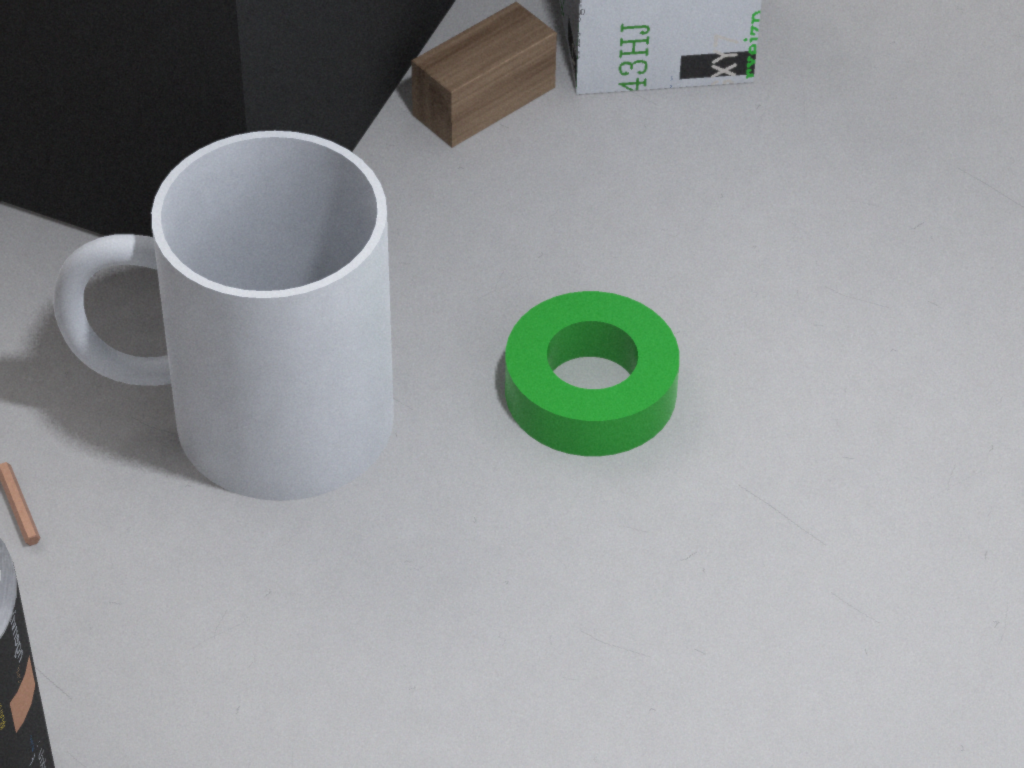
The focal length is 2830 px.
- what depth is the block at (483, 74) at
Measure in meters.
- The depth is 1.065m.
- Could you estimate how far the spot at (111, 66) is from the camera? Measure in meters.
- 0.975m or so.
- hey which is further back, the spot at (376, 166) or the mug at (261, 355)
- The spot at (376, 166).
- From where this photo was taken, how far away is the spot at (587, 636)? Measure in meters.
- The spot at (587, 636) sits about 0.929m away.
- How far would I have to move to get from the mug at (261, 355) to the spot at (473, 232) in a straight line? Measure in meters.
- About 0.163m.
- the depth at the spot at (473, 232)? Measure in meters.
- Maybe 1.051m.
- What's the depth to the spot at (71, 140)? Measure in meters.
- The camera is 1.013m from the spot at (71, 140).
